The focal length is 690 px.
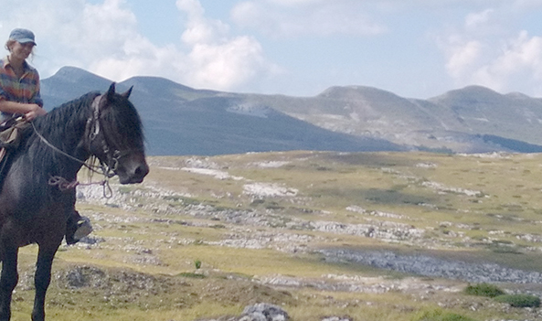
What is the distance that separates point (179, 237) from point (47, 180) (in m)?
55.2

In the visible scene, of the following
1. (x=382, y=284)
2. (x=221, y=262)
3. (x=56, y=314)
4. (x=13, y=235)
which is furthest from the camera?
(x=221, y=262)

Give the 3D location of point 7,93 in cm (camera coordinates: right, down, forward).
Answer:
(-438, -111, 1131)

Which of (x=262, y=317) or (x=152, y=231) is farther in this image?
(x=152, y=231)

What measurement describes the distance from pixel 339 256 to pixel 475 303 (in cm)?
2668

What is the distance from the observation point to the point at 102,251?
50.5 m

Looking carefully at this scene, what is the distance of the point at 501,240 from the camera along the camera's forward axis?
234 feet

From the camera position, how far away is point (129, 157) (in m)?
9.72

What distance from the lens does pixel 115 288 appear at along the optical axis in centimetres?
2463

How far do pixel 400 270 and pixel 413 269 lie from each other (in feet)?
3.60

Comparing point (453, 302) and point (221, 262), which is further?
point (221, 262)

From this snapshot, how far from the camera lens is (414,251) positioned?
5858cm

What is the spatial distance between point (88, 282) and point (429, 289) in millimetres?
21363

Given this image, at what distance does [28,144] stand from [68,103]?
1028 mm

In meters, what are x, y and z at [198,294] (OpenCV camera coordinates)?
(-2.70, 4.97, 25.56)

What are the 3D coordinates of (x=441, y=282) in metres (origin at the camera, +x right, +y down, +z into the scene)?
(10.69, 7.72, 44.46)

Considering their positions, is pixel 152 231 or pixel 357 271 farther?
pixel 152 231

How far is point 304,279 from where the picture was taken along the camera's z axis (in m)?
43.2

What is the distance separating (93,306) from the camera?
70.7 feet

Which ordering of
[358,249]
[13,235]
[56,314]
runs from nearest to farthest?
[13,235]
[56,314]
[358,249]

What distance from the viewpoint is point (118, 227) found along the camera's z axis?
7071 cm

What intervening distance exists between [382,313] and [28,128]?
19.1 meters

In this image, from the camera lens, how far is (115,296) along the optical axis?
77.1 ft
